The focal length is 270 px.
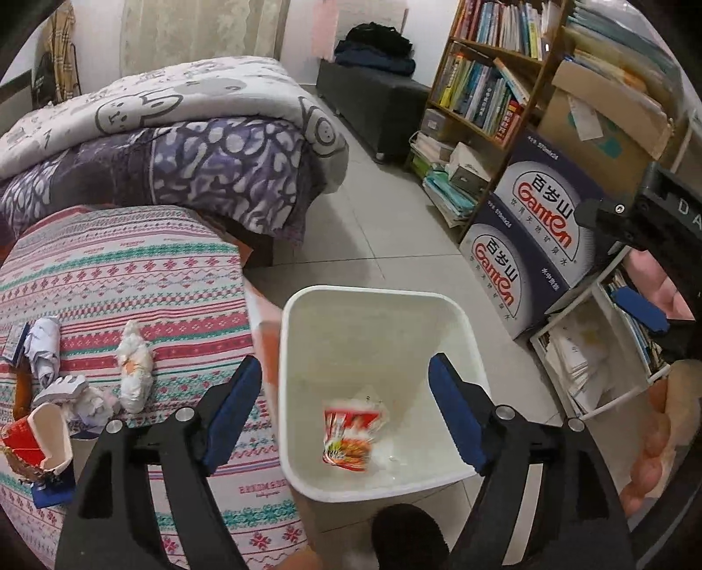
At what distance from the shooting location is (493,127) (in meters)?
0.636

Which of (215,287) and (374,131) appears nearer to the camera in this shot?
(215,287)

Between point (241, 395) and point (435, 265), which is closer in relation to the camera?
point (241, 395)

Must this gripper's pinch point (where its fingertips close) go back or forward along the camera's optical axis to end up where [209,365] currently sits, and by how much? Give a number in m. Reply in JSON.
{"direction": "forward", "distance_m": 0.094}

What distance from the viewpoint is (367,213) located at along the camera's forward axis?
0.875 meters

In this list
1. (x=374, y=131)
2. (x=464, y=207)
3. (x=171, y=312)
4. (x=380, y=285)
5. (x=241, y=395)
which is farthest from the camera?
(x=374, y=131)

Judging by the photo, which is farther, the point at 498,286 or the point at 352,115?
the point at 352,115

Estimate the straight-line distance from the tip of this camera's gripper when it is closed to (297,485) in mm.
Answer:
137

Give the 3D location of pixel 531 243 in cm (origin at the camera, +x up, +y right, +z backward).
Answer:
(12.2, 47.9, -57.0)

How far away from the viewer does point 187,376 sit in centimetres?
21.1

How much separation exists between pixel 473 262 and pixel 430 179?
0.335m

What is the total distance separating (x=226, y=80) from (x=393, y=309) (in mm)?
556

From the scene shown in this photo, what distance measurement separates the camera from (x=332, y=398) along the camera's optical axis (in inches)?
18.05

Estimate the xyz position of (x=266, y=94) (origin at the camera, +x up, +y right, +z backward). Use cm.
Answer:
(35.4, -14.3, -37.7)

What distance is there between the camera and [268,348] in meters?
0.253

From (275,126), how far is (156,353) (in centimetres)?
40.2

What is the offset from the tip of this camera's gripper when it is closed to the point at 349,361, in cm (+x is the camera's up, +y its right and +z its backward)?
(-8.4, 0.6, -31.5)

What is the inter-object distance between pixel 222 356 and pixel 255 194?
10.77 inches

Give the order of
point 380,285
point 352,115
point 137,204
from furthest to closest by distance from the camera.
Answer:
point 352,115
point 380,285
point 137,204

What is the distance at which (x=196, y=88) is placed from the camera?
35.2 centimetres

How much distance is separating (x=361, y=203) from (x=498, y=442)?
91.2 cm

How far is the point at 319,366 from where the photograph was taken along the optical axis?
448 mm

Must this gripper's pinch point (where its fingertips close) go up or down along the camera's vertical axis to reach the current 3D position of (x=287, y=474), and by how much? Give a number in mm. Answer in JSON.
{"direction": "down", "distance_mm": 116}

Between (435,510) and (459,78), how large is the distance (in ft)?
4.198

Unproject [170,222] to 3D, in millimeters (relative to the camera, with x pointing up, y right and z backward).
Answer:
(102, -262, -334)

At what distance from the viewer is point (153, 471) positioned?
14.9cm

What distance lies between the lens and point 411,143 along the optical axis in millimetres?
1013
